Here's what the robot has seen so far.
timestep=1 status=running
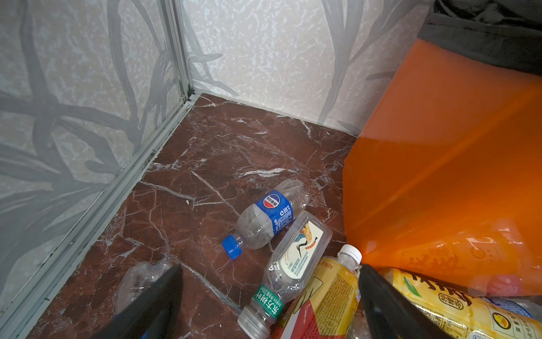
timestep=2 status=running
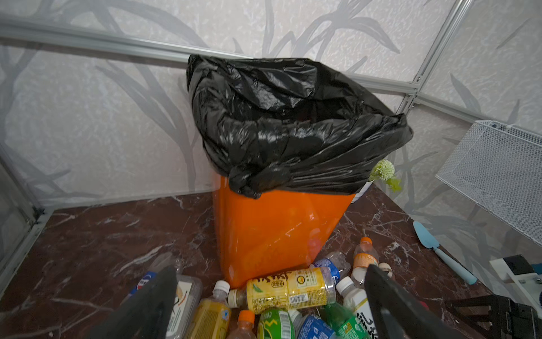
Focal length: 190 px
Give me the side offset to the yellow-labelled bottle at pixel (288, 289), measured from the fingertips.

right: 40 mm

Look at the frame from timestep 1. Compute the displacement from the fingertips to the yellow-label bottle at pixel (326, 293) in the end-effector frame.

right: 71 mm; down: 144 mm; forward: 82 mm

